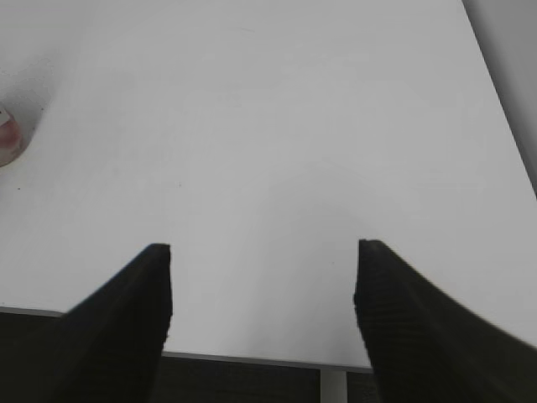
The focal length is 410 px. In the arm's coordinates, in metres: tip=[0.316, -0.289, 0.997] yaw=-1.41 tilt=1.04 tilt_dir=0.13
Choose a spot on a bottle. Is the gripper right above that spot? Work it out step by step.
Bottle: at (10, 129)
Going straight down, the gripper lands at: (243, 400)
Gap right in the image ≈ -0.234 m
Gap up in the image ≈ 0.233 m
Image right, in the arm's axes = (cos(yaw), sin(yaw)) = (cos(-1.41), sin(-1.41)) = (0.160, -0.987)
Image up, in the arm's axes = (-sin(yaw), cos(yaw)) = (0.987, 0.160)
Move = gap right * image right + gap up * image up = -0.234 * (0.160, -0.987) + 0.233 * (0.987, 0.160) = (0.193, 0.268) m
Target = tip + move = (0.316, -0.289) + (0.193, 0.268) = (0.509, -0.021) m
Distance to move = sqrt(0.193^2 + 0.268^2) = 0.330 m
Lined up (within 0.02 m)? 0.330 >= 0.02, so no
